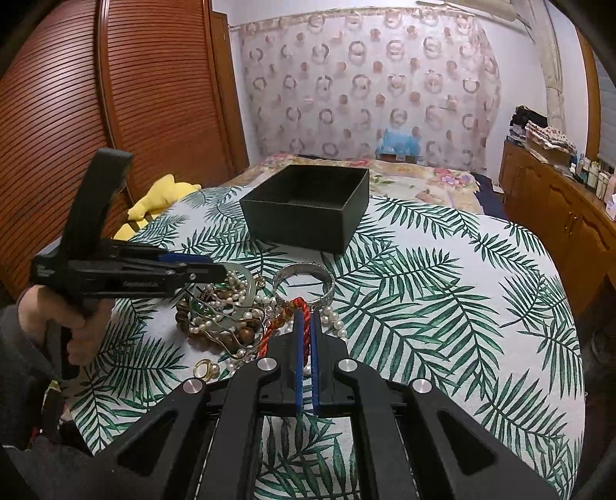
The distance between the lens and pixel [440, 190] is 1.016 m.
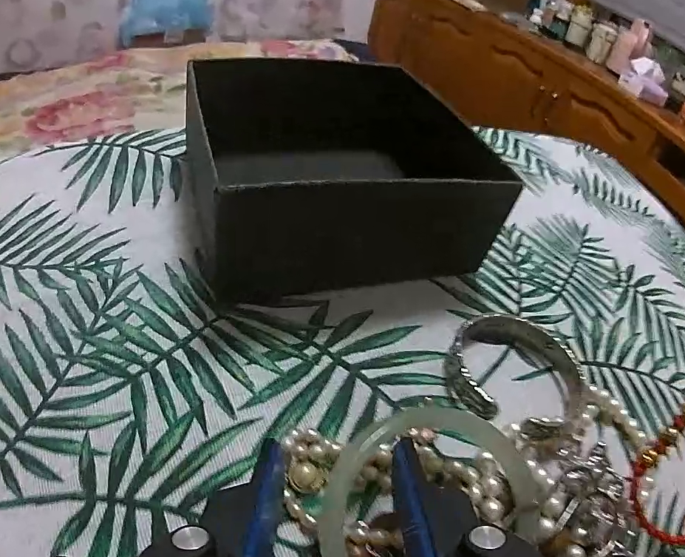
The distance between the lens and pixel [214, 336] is 0.166 m.
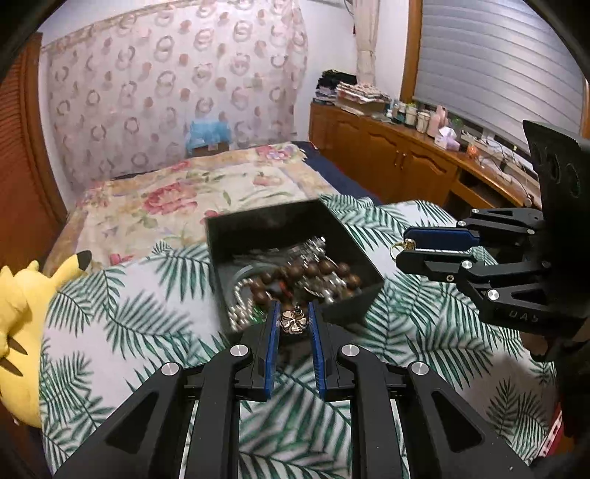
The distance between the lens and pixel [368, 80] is 1.504 m.
